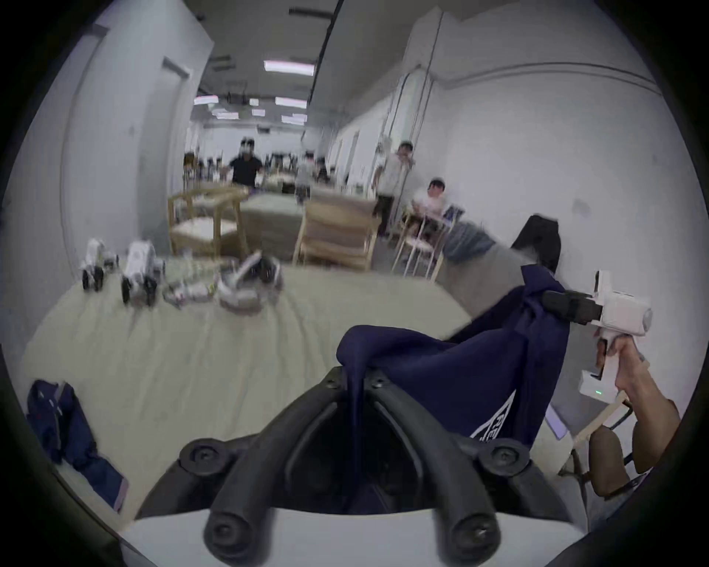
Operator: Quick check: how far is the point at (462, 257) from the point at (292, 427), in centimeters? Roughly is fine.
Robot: about 107 cm
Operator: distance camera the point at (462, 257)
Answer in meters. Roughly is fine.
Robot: about 0.96 m
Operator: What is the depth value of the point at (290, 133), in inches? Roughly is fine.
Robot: about 217 in
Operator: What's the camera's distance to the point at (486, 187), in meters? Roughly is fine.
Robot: about 2.14 m
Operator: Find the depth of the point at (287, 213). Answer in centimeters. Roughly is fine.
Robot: about 178 cm
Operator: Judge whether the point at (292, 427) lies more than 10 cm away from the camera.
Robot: nope
